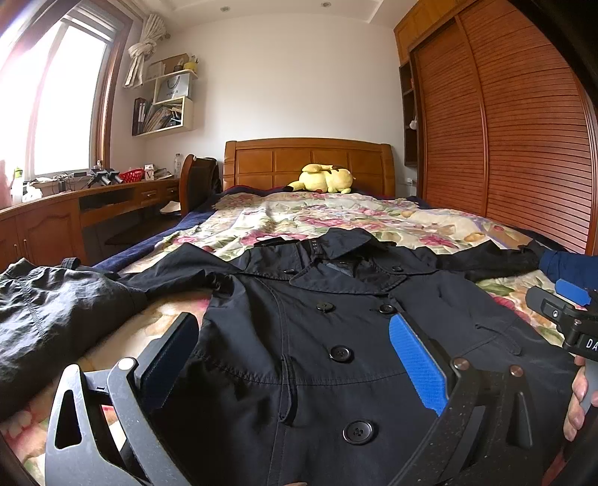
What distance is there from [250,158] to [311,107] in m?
0.68

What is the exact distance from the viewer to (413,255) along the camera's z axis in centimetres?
48.0

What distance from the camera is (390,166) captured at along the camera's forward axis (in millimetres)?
1721

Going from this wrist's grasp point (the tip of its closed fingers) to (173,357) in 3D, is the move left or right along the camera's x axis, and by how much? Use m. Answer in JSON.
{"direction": "left", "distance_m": 0.050}

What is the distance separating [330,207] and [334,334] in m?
1.08

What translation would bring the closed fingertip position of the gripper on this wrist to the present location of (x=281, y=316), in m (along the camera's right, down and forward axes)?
(-0.014, 0.047, 0.155)

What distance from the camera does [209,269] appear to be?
0.37 metres

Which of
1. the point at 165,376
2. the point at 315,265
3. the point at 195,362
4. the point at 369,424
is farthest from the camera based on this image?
the point at 315,265

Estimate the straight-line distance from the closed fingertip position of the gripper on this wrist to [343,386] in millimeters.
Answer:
106

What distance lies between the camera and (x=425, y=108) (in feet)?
4.04

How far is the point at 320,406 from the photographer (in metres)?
0.16

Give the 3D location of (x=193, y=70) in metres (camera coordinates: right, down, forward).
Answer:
(-0.839, -1.518, 1.357)

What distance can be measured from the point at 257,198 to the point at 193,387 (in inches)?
54.67

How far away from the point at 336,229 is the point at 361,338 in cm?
38.6

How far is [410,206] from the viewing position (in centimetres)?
132.2

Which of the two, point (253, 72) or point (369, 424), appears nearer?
point (369, 424)

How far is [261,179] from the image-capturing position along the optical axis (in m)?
1.72

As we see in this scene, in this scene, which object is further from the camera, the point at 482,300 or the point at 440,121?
the point at 440,121

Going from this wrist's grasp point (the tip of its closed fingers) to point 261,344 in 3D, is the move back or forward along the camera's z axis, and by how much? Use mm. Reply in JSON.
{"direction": "forward", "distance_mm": 89}

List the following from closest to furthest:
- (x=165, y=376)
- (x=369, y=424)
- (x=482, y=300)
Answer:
(x=165, y=376)
(x=369, y=424)
(x=482, y=300)

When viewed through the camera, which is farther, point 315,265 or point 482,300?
point 315,265

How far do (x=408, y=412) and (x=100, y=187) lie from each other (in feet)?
4.55

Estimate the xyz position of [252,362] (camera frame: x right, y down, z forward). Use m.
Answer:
(-0.039, 0.106, 0.201)

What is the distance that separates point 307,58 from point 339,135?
79.2 centimetres

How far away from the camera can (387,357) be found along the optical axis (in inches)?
8.21

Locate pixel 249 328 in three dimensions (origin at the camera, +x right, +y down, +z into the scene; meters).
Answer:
(-0.048, 0.084, 0.243)

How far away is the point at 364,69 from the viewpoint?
4.973ft
